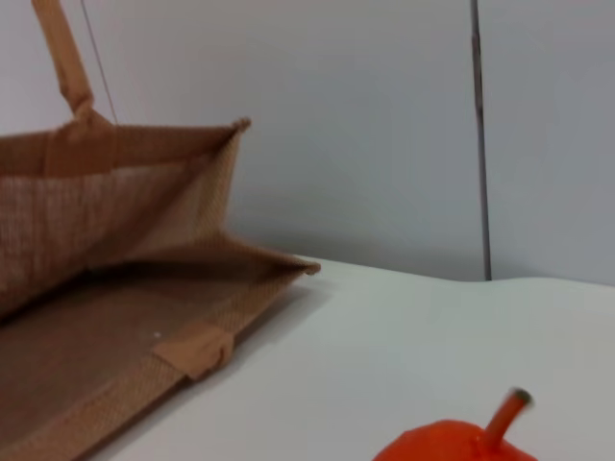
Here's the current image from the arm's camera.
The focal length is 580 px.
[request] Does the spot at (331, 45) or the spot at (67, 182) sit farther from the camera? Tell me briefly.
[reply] The spot at (331, 45) is farther.
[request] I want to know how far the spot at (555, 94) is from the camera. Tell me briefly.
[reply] It's about 14.4 inches away.
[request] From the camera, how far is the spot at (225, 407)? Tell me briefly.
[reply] 13.3 inches.
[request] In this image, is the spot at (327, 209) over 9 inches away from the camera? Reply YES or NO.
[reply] YES
